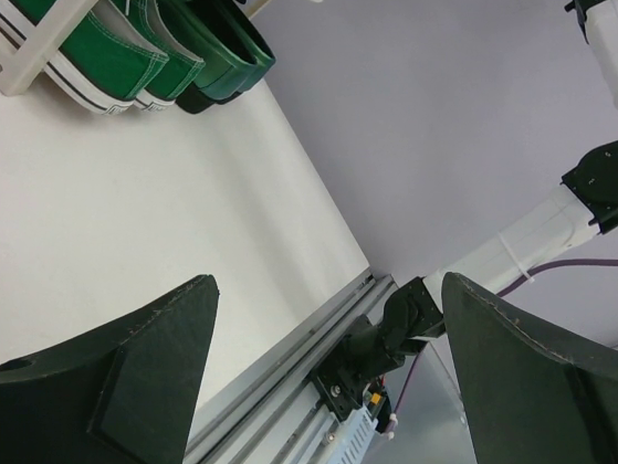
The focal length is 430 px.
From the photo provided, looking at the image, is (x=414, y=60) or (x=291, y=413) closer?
(x=291, y=413)

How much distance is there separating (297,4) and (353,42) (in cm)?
13.5

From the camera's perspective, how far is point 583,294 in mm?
749

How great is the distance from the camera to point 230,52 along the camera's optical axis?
1.680ft

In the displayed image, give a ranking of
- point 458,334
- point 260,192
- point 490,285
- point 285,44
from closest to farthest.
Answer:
point 458,334
point 490,285
point 260,192
point 285,44

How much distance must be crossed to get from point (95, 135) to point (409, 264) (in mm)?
612

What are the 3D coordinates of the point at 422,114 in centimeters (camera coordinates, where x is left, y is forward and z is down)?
(-20.6, 77.2, -21.3)

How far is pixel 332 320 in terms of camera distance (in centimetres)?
61.1

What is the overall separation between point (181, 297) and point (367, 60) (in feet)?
2.499

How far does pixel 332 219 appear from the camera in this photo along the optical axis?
0.778 m

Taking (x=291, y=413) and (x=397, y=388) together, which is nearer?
(x=291, y=413)

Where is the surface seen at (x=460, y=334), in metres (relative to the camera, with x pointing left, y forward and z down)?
(-0.045, 0.126, 0.030)

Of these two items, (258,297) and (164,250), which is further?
(258,297)

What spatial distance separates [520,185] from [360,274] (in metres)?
0.320

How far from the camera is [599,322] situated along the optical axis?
0.752 meters

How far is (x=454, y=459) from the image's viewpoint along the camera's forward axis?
696 mm

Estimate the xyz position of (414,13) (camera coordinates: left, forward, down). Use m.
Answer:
(-0.184, 0.743, -0.383)

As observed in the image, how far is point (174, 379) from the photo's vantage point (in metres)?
0.111

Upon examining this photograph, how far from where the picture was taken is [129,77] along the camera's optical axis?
0.371 metres

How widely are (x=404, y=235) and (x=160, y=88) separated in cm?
54.4

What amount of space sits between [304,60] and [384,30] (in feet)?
0.525

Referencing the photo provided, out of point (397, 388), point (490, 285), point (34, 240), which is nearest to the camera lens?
point (34, 240)

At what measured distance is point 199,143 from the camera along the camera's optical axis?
552mm
